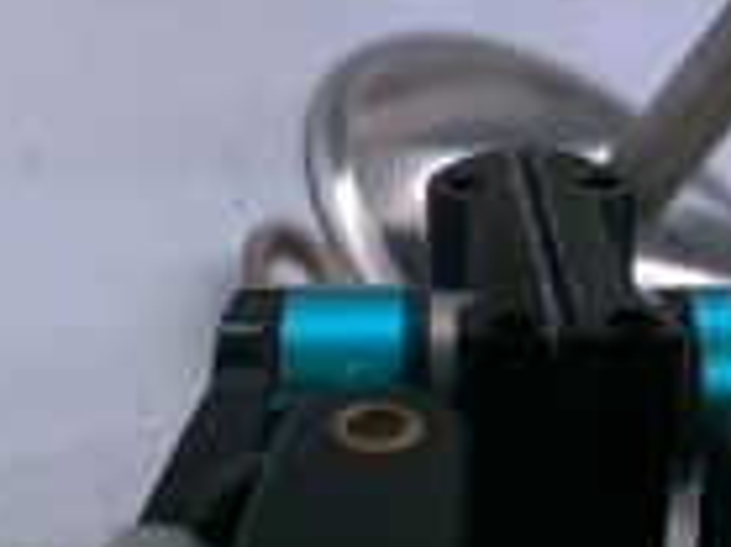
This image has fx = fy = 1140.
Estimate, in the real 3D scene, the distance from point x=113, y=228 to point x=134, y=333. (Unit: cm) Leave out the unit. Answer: 2.4
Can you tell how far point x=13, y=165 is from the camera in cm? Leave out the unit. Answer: 21.1
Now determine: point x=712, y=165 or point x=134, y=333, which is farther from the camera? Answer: point x=712, y=165
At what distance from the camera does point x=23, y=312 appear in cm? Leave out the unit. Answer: 19.0
